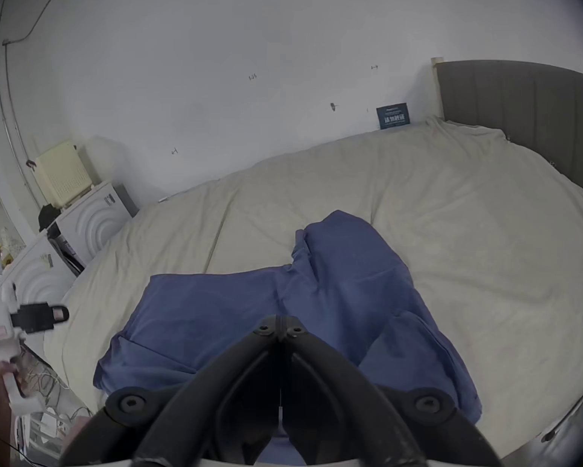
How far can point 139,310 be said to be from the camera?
0.42 m

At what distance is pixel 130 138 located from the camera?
1.10 m

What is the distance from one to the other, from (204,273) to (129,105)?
134.5 cm

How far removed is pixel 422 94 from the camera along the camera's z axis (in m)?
0.85

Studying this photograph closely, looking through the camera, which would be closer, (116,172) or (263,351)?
(263,351)

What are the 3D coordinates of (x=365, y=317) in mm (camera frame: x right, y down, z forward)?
(99, 113, 264)

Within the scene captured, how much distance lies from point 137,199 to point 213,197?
104.6 centimetres

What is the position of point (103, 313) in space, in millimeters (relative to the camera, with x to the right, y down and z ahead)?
(-561, 253, 450)

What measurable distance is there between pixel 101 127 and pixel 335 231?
1795 millimetres

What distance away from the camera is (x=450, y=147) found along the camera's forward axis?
0.54 m

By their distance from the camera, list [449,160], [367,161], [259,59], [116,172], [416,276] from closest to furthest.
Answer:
[416,276], [449,160], [367,161], [259,59], [116,172]

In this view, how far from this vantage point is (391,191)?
1.588 feet

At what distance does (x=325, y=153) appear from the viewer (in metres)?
0.88

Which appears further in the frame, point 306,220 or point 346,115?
point 346,115

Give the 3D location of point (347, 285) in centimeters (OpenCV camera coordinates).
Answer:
(8.4, 7.7, 30.7)

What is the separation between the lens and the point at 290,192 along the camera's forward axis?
2.183ft

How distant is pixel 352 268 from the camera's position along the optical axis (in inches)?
12.92

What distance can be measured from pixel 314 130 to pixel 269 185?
49.7 cm

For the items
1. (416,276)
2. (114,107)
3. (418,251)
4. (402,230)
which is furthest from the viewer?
(114,107)

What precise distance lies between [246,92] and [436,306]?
1170 millimetres

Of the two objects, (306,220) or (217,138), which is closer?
(306,220)

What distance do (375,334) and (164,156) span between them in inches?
57.78

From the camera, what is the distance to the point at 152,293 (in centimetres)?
44.8
